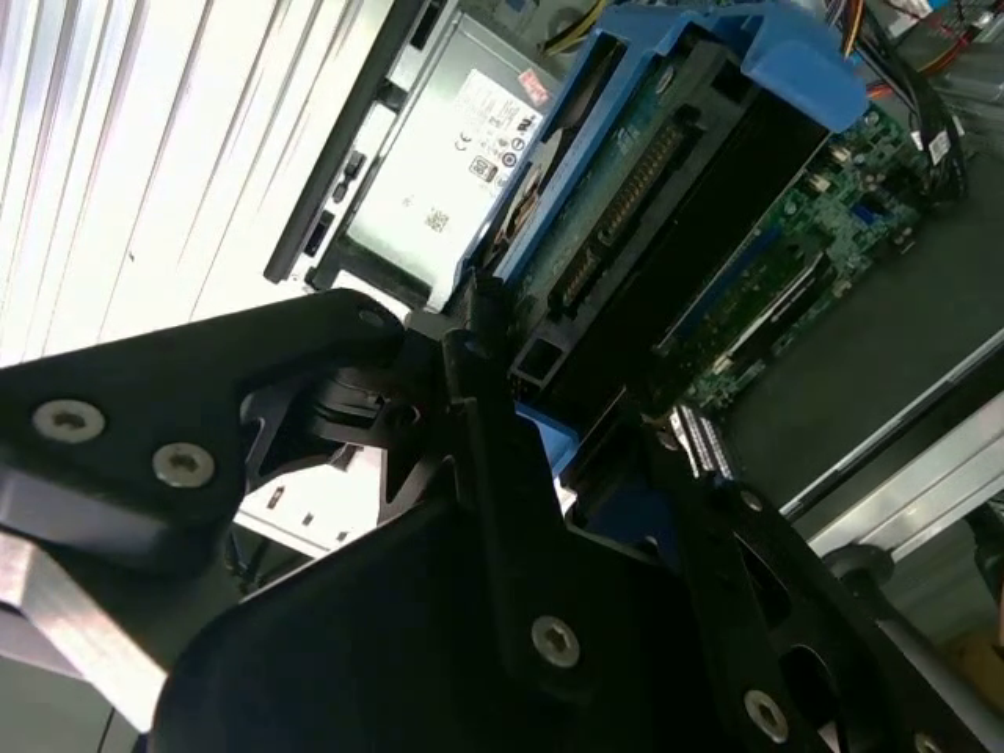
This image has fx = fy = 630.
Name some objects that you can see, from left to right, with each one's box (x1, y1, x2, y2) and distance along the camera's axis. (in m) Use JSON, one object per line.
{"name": "green circuit board", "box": [516, 56, 686, 301], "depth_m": 0.114}
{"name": "green circuit board", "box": [649, 108, 924, 409], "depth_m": 0.433}

